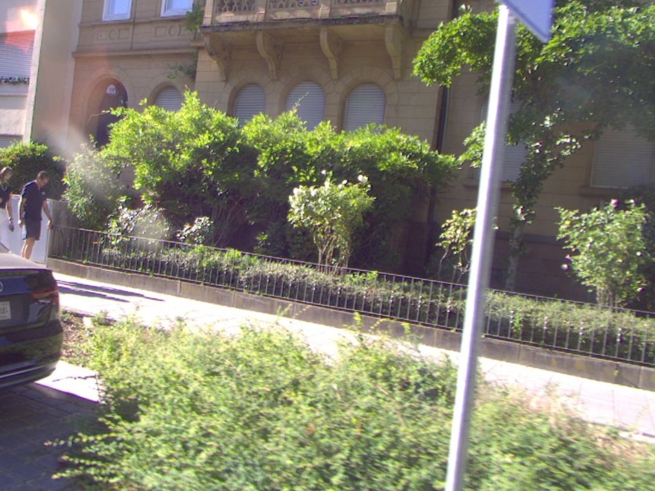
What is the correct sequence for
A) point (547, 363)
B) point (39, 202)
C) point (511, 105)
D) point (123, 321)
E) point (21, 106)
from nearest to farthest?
point (511, 105), point (123, 321), point (547, 363), point (39, 202), point (21, 106)

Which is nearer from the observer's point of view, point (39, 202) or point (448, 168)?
point (39, 202)

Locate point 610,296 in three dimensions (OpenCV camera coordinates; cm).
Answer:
(384, 67, 956)

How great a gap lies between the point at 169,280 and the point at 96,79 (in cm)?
898

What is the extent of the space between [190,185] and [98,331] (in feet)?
21.3

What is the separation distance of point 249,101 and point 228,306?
640 cm

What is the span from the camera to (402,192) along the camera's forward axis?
458 inches

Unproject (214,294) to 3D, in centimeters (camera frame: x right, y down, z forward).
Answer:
(-176, 74, 982)

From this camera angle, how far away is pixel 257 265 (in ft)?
33.3

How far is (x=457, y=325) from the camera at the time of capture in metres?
8.66

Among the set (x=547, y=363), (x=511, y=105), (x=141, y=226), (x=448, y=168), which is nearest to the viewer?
(x=511, y=105)

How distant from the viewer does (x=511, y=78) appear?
2.47 meters

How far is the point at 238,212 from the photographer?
12.5 m

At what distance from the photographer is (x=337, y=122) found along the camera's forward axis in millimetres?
13577

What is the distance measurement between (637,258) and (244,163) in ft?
21.6

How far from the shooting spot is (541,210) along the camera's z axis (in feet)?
41.1

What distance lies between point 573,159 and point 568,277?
206 cm

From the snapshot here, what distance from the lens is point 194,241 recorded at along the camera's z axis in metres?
11.1

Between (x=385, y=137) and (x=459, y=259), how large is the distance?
3.14 m

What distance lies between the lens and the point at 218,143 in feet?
37.8

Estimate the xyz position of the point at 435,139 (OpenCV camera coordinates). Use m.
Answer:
(2.07, -2.00, 13.01)

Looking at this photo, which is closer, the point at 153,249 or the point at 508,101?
the point at 508,101

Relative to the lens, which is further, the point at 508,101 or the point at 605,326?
the point at 605,326
